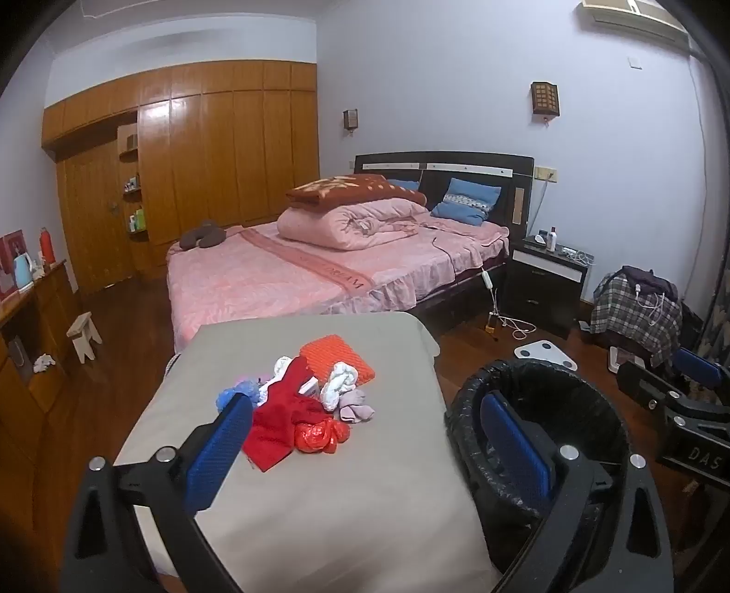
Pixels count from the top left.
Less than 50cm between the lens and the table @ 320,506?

Yes

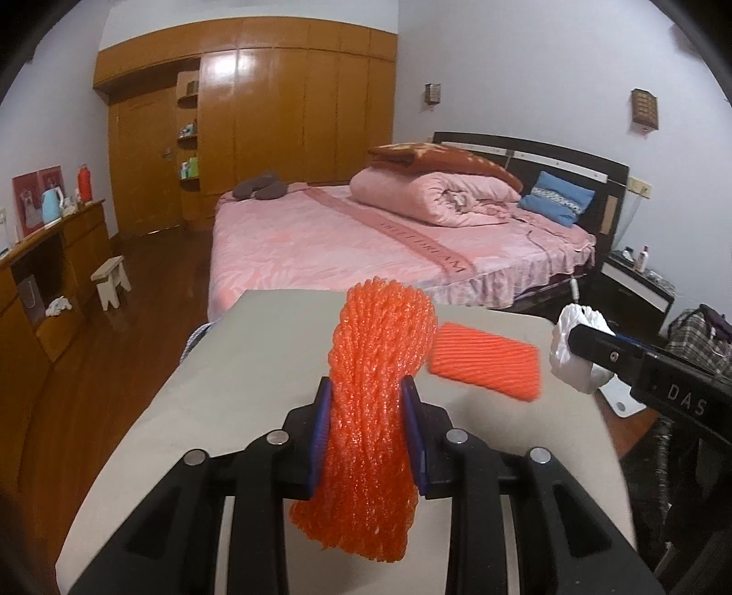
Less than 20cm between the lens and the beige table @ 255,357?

No

